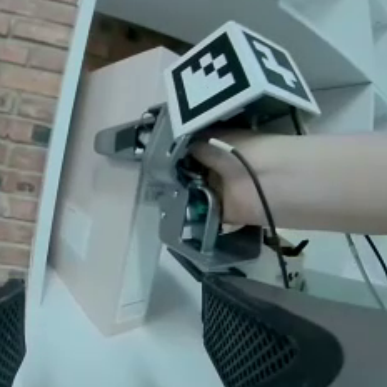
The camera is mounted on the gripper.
How much is the distance from pixel x=144, y=339 to the binder at x=110, y=202 in m? Format: JSON
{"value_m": 0.174}
Is it more than 0.4 m from the camera to the binder at x=110, y=202? Format: JSON
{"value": false}
what is distance between pixel x=282, y=44 and pixel x=339, y=221
Use m. Format: JSON
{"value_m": 0.515}
Depth to pixel x=282, y=44, please. Use m. Format: JSON
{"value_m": 0.514}
need distance pixel x=119, y=187 to pixel x=207, y=144
Use m. Format: JSON
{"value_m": 0.137}
Estimate depth: pixel x=207, y=144. Use m. Format: JSON
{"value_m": 0.173}
